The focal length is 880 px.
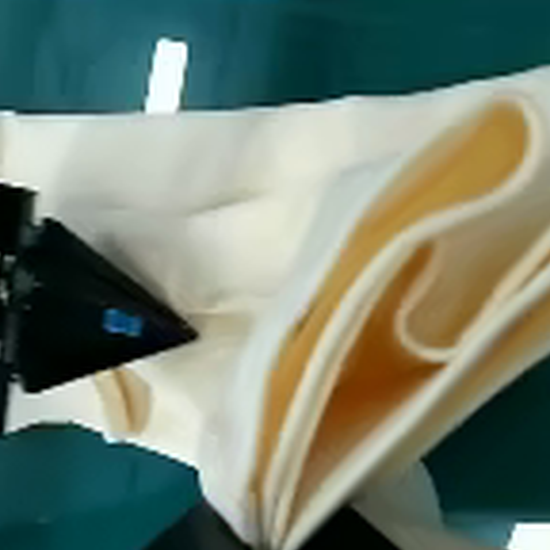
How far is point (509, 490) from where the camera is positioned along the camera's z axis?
12.94 inches

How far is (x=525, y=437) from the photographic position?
32.5cm

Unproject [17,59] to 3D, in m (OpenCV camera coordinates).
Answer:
(-0.149, -0.125, 0.513)

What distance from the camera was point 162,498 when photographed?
456 millimetres

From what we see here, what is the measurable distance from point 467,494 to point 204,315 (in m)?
0.132

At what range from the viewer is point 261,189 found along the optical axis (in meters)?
0.364

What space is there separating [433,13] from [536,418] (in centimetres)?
15.5

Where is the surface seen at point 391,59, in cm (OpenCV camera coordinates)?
(4.5, -8.3, 35.2)

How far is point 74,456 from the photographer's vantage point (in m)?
0.505

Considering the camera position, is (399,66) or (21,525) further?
(21,525)

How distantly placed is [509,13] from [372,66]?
5.7 centimetres

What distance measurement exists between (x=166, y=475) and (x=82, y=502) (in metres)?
0.080

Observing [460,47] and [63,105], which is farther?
[63,105]

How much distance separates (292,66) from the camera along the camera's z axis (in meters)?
0.383

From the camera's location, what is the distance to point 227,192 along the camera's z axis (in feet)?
1.228

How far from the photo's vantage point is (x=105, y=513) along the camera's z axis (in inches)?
19.26

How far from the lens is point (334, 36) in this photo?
370mm

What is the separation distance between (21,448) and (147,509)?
0.400 ft

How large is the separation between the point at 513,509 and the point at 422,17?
0.188 metres

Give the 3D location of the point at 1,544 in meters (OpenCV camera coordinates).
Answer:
(-0.183, 0.180, 0.564)

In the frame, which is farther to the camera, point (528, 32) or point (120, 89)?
point (120, 89)
